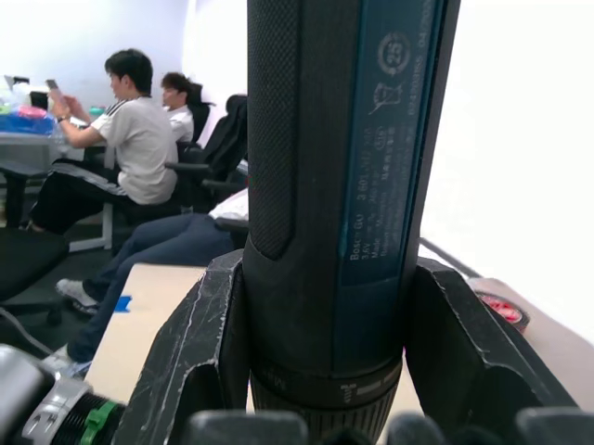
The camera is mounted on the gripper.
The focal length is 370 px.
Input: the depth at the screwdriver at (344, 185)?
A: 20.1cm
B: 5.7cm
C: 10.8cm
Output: B
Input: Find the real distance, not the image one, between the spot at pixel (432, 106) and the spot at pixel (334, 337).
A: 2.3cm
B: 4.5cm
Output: B
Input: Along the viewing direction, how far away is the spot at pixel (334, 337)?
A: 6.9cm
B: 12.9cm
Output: A
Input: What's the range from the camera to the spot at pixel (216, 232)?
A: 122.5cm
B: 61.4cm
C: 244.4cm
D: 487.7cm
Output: A
